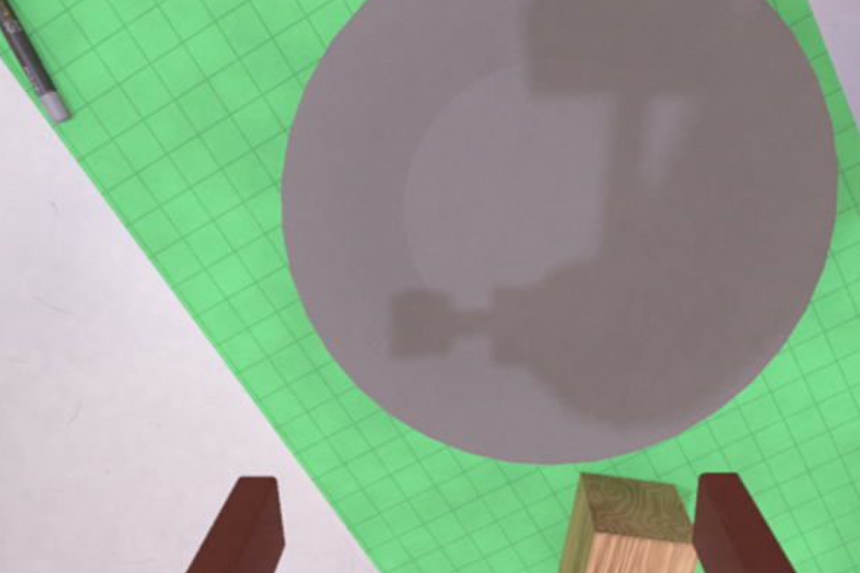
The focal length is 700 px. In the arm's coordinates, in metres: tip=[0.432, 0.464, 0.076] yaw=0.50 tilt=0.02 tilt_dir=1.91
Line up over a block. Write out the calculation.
Block: pixel (625, 569)
Going straight down, the gripper lands at: (483, 293)
Gap right in the image ~ 0.061 m
Gap up in the image ~ -0.114 m
Image right, in the arm's axes = (cos(yaw), sin(yaw)) = (cos(0.50), sin(0.50)) = (0.878, 0.479)
Image up, in the arm's axes = (-sin(yaw), cos(yaw)) = (-0.479, 0.878)
Move = gap right * image right + gap up * image up = 0.061 * (0.878, 0.479) + (-0.114) * (-0.479, 0.878) = (0.108, -0.071) m
Target = tip + move = (0.432, 0.464) + (0.108, -0.071) = (0.540, 0.393) m
Length of the move = sqrt(0.108**2 + (-0.071)**2) = 0.129 m
Lined up before moving (within 0.02 m)? 0.129 >= 0.02, so no
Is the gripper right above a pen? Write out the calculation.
Pen: pixel (5, 15)
Going straight down, the gripper lands at: (483, 293)
Gap right in the image ~ -0.188 m
Gap up in the image ~ 0.120 m
Image right, in the arm's axes = (cos(yaw), sin(yaw)) = (cos(0.50), sin(0.50)) = (0.878, 0.479)
Image up, in the arm's axes = (-sin(yaw), cos(yaw)) = (-0.479, 0.878)
Move = gap right * image right + gap up * image up = -0.188 * (0.878, 0.479) + 0.120 * (-0.479, 0.878) = (-0.223, 0.015) m
Target = tip + move = (0.432, 0.464) + (-0.223, 0.015) = (0.209, 0.479) m
Length of the move = sqrt((-0.223)**2 + 0.015**2) = 0.224 m
Lined up (within 0.02 m)? 0.224 >= 0.02, so no
